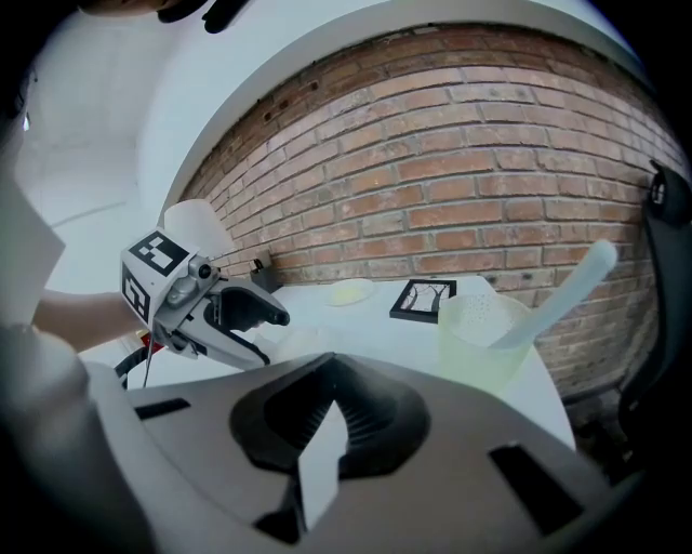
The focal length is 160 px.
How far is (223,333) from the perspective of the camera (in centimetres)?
14.0

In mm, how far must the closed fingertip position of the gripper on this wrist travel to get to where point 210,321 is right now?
133

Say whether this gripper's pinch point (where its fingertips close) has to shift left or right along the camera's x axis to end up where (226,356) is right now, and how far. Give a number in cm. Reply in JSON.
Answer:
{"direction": "left", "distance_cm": 10.3}

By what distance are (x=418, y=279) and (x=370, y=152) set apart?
33.9 cm

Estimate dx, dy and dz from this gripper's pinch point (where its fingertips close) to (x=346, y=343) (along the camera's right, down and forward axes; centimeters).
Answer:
(1.9, 5.4, 14.8)

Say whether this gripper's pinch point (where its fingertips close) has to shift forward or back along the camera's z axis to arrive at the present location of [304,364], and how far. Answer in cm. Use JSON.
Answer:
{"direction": "back", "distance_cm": 2.0}

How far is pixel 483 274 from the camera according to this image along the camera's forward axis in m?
0.327

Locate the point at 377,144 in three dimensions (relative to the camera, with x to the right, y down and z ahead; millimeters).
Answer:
(94, -325, 328)

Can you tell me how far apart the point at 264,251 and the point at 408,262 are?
51.2 cm

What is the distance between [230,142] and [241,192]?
23.9 cm

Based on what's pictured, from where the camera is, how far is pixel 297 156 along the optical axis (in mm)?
419

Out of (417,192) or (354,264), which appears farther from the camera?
(354,264)

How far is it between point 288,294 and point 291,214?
0.267 metres

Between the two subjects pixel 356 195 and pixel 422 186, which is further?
pixel 356 195

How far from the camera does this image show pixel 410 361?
18.6 centimetres

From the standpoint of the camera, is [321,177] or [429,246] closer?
[429,246]

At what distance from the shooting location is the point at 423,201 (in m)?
0.339

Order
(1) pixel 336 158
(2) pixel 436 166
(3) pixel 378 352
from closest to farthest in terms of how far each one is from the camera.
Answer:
(3) pixel 378 352 → (2) pixel 436 166 → (1) pixel 336 158

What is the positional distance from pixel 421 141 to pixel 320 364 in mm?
459

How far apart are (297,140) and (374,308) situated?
52.3cm

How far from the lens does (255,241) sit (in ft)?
2.047

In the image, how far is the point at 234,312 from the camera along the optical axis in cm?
20.3

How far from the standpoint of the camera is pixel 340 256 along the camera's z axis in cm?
48.7

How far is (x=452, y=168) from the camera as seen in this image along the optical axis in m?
0.282

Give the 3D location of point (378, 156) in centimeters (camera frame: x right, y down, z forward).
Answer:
(9.7, -29.6, 33.9)

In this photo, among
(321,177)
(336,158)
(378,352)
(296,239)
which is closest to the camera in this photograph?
(378,352)

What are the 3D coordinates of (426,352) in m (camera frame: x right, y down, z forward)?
(0.115, 0.099, 0.191)
